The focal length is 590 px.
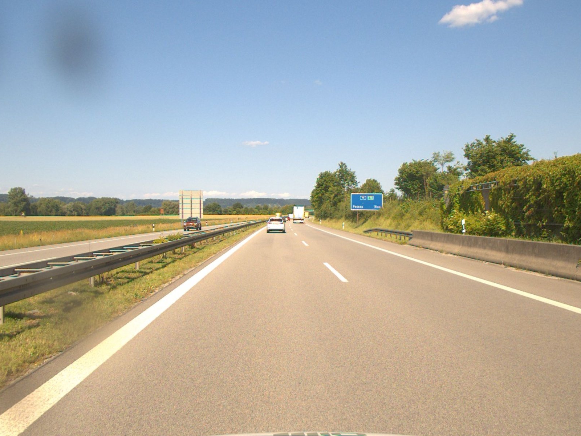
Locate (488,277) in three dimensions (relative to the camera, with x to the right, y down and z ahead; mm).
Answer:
(5285, 1499, 15661)

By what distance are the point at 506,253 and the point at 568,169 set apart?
3.41 meters

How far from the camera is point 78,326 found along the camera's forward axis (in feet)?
25.6

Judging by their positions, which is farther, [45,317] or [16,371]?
[45,317]

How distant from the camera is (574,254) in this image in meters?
16.2

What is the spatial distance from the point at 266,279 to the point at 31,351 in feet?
27.2

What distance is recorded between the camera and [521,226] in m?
23.3

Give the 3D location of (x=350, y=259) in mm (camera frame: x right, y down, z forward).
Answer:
(2155, 1426, 21083)

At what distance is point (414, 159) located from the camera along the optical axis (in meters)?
64.4

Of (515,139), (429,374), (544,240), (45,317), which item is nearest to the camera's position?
(429,374)

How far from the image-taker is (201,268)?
16774mm

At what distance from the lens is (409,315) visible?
363 inches

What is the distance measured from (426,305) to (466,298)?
149cm

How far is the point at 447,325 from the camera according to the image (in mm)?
8431

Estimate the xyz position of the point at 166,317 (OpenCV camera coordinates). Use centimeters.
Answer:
(-189, 143, 890)

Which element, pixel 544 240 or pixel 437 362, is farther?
pixel 544 240

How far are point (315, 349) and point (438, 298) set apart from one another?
5.17 metres

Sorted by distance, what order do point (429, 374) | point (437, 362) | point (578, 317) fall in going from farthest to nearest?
point (578, 317)
point (437, 362)
point (429, 374)

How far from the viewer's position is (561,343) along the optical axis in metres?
7.33

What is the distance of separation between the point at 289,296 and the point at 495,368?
5659 mm

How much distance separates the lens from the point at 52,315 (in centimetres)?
852

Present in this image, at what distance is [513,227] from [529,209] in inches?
74.4
